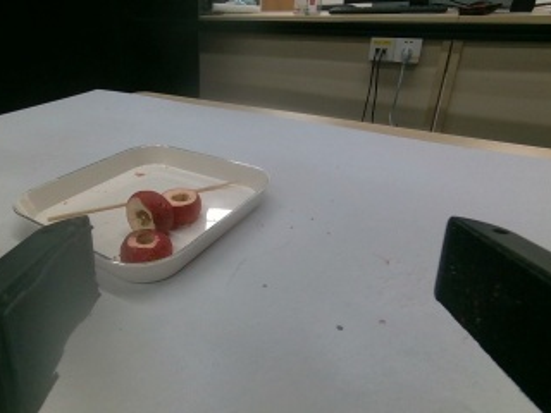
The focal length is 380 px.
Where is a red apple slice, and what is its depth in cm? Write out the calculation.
Pixel: (148, 209)
Opposite edges: (126, 211), (171, 211)
Apparent size = 171 - 126 = 45 px
Actual size: about 3.0 cm
Distance = focal length * actual size / apparent size = 380 * 3.0 / 45 = 25.3 cm
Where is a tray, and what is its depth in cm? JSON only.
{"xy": [159, 167], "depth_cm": 35.3}
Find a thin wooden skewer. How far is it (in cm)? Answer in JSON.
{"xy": [100, 210], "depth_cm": 28.3}
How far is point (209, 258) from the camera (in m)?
0.232
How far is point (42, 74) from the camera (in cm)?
83.3
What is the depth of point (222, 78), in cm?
174.1
